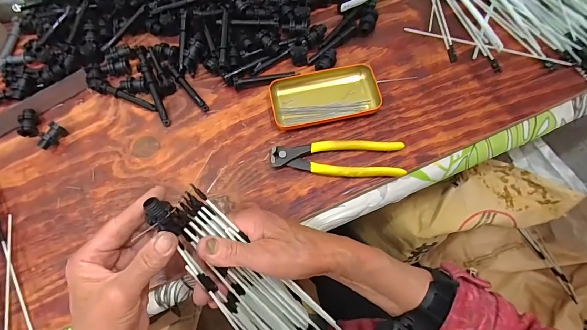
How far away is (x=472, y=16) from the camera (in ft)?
1.675

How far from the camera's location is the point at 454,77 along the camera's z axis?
481 mm

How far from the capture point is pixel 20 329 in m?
0.382

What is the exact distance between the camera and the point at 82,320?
0.866 ft

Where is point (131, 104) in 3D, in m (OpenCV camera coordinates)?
(-0.236, -0.088, 0.492)

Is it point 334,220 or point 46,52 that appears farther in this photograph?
point 46,52

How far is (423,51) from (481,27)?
0.089 metres

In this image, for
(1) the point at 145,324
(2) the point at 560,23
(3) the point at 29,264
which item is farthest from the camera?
(2) the point at 560,23

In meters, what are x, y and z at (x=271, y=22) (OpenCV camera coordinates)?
(-0.033, -0.213, 0.505)

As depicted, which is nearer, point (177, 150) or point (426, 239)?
point (177, 150)

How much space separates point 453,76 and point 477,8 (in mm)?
128

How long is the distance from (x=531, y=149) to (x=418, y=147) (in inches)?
11.94

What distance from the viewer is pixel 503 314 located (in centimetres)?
31.5

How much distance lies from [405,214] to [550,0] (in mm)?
390

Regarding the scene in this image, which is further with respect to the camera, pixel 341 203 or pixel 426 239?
pixel 426 239

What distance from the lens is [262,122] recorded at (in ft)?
1.531

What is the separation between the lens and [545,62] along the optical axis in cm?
48.5

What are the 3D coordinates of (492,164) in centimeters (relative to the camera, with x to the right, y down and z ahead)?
(33.6, -0.1, 57.3)

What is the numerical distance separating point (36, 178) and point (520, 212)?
0.728 metres

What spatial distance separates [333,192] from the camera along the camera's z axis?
42.2 centimetres

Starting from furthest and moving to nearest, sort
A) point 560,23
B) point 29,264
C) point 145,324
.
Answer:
point 560,23 → point 29,264 → point 145,324

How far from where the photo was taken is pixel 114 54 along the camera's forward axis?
0.505m

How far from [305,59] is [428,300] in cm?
35.6
